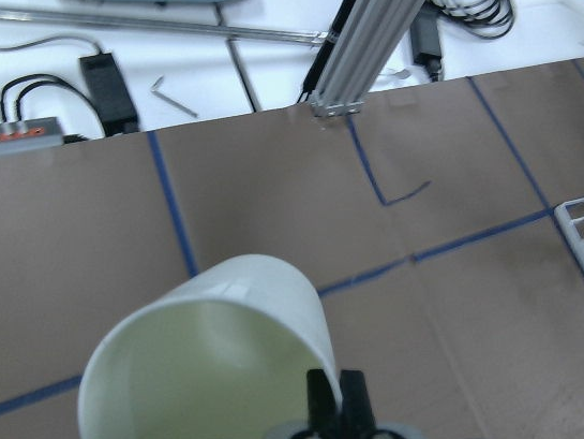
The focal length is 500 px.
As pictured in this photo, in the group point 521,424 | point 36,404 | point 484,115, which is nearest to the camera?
point 36,404

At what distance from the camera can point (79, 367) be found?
456 mm

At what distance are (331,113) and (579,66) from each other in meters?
0.511

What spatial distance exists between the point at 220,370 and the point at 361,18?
41.1 centimetres

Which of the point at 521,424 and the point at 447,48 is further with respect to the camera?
the point at 447,48

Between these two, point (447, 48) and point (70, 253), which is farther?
point (447, 48)

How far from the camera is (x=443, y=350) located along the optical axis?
0.553 meters

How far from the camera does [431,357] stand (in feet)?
1.790

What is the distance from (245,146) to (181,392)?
17.18 inches

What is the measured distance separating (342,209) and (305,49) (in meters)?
0.333

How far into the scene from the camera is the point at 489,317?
1.928 feet

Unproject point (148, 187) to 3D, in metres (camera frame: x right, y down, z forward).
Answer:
(-0.157, -0.035, 0.549)

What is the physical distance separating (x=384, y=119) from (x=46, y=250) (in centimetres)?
44.4

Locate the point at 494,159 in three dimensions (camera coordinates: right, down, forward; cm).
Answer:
(28.9, -8.6, 70.3)

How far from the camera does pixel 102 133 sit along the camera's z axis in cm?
64.0

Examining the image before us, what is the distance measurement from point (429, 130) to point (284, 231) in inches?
10.81

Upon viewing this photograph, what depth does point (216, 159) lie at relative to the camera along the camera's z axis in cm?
58.5

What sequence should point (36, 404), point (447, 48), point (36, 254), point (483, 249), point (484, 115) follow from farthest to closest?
1. point (447, 48)
2. point (484, 115)
3. point (483, 249)
4. point (36, 254)
5. point (36, 404)

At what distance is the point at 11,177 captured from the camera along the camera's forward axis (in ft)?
1.693

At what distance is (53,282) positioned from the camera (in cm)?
48.2

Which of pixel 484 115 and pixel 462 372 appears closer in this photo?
pixel 462 372

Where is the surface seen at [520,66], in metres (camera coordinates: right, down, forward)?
(0.432, -0.290, 0.931)

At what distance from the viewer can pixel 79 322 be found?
1.550 feet
